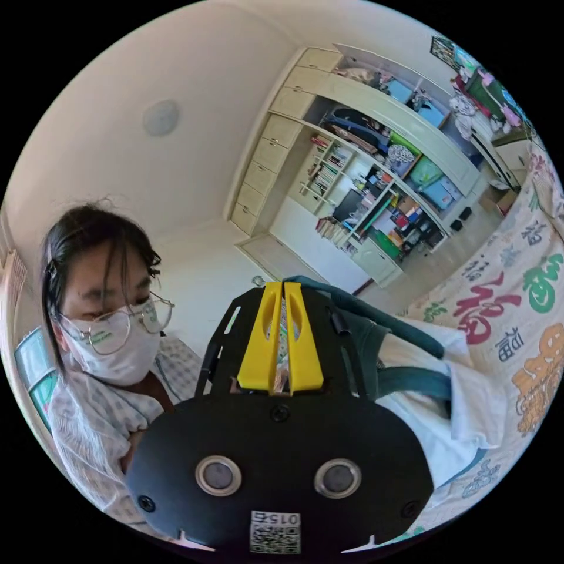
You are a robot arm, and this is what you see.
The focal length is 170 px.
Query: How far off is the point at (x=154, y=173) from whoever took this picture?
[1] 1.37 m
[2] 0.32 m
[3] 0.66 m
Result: 1
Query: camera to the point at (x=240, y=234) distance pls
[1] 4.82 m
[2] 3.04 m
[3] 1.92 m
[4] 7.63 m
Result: 2
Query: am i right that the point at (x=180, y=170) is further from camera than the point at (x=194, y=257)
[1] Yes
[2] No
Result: 2
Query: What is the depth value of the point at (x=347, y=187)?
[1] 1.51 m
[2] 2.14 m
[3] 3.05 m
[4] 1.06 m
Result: 2
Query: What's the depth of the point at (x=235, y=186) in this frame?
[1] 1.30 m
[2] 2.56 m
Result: 2
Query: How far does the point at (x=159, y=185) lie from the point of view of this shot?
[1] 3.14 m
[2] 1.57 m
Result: 2
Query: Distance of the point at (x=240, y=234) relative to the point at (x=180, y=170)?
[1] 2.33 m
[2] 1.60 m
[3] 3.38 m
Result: 2
